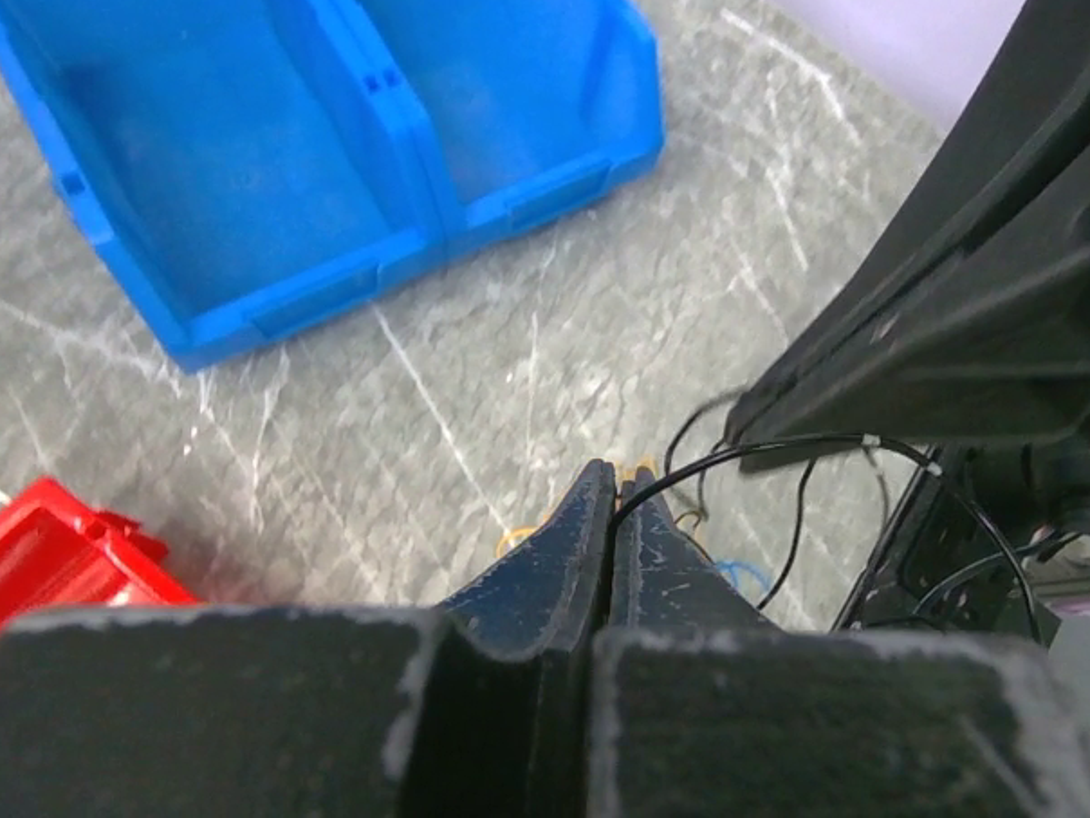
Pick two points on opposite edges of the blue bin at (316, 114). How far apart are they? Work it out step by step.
Real span ≈ 30.9 cm
Opposite edges: (49, 160), (652, 160)
Span in the image = 652 - 49 = 603 px
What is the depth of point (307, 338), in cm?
45.6
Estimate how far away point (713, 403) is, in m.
0.506
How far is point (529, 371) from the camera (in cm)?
48.3
